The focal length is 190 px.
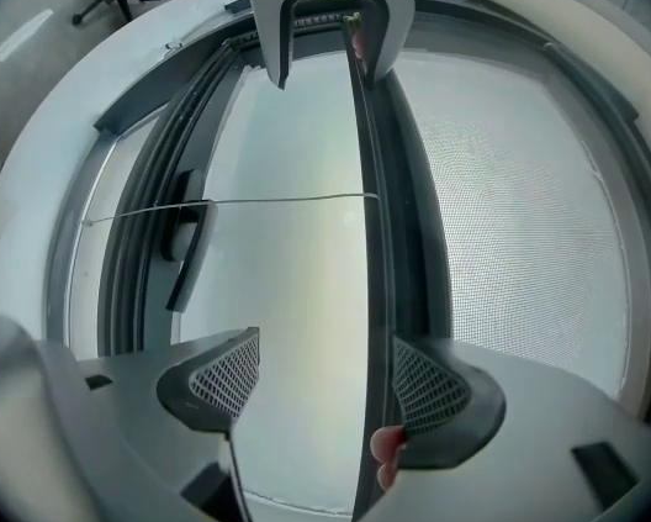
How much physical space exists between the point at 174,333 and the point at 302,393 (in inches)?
6.68

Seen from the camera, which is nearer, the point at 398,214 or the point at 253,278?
the point at 398,214

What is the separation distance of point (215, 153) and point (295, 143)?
0.455 ft

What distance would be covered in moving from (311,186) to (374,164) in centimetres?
10.2

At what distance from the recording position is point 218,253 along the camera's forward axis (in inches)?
8.13

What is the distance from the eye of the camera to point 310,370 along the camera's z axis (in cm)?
16.9

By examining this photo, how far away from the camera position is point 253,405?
17.1 centimetres

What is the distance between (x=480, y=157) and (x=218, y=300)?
14.20 inches

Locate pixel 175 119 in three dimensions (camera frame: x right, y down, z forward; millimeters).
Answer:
(-210, -192, 171)

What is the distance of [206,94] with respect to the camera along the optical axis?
197mm

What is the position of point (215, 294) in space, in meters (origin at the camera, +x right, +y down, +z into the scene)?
(-0.128, 0.041, 0.199)

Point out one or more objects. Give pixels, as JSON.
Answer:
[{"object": "bar", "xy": [368, 209]}]

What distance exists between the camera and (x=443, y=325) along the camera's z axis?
0.10 m

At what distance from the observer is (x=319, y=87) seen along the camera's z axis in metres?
0.23

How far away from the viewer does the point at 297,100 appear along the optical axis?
231 mm

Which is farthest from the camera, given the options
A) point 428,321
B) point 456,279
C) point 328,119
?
point 328,119

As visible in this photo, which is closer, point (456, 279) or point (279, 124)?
point (456, 279)

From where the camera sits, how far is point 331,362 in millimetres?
168
